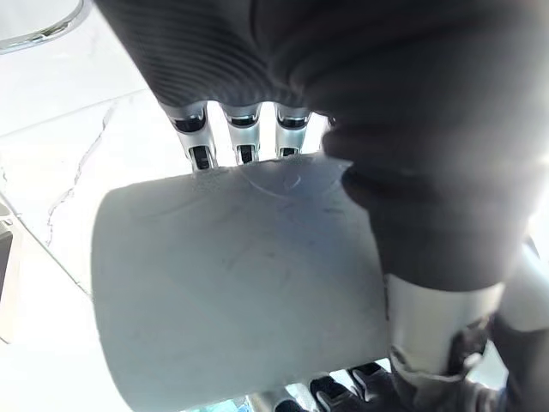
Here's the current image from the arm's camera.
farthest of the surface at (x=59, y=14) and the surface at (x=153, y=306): the surface at (x=59, y=14)
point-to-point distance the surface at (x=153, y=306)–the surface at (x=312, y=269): 1.9 inches
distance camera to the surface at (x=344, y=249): 3.2 inches
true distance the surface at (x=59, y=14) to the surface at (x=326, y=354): 25.3 inches
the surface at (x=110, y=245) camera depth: 3.1 inches
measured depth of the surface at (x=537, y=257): 2.5 inches
